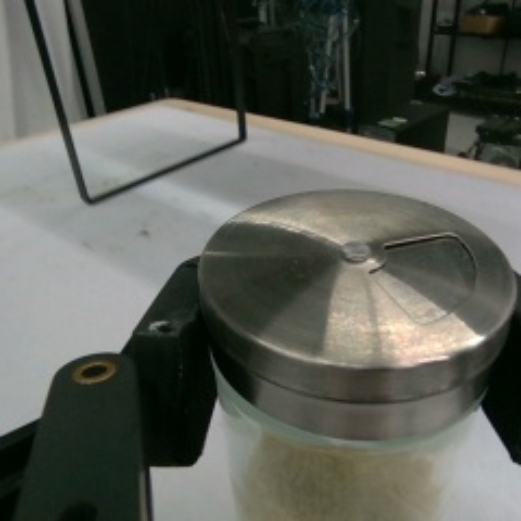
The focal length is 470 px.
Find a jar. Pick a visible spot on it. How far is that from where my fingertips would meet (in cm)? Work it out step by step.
Where the fingertips would meet: pixel (332, 286), depth ≈ 11.2 cm
Jar: pixel (357, 287), depth ≈ 7.3 cm
Ahead = object depth − fingertip depth = 7.3 − 11.2 = -3.9 cm
Right of the fingertips ≈ 0.1 cm
Down from the fingertips ≈ -0.2 cm
Total distance = √(ahead² + right² + down²) = √((-3.9)² + 0.1² + (-0.2)²) = 3.9 cm
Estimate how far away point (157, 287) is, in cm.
29.9
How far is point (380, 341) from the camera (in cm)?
6.5
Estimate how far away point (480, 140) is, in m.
1.549
